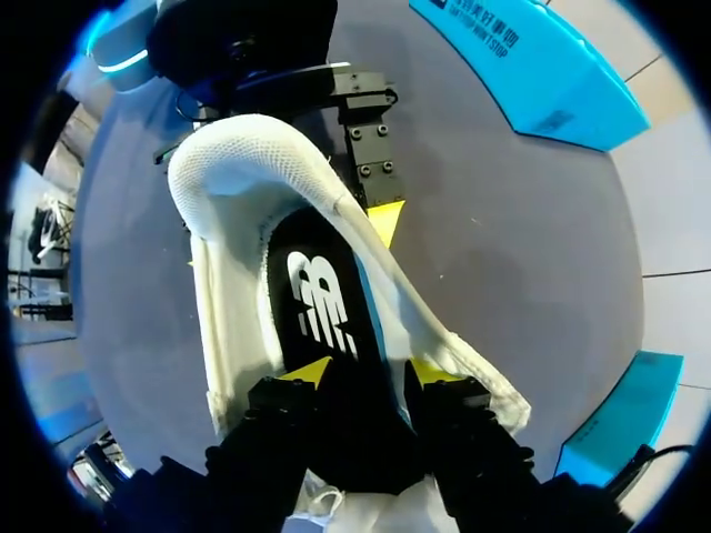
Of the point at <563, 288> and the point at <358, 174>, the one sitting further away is the point at <563, 288>.
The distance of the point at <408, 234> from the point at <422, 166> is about 0.061 m.
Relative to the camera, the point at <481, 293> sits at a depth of 0.168 m.
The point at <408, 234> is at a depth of 0.165 m.
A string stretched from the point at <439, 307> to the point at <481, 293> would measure 0.038 m.
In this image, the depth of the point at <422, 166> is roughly 0.171 m.
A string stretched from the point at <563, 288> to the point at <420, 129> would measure 0.210 m.
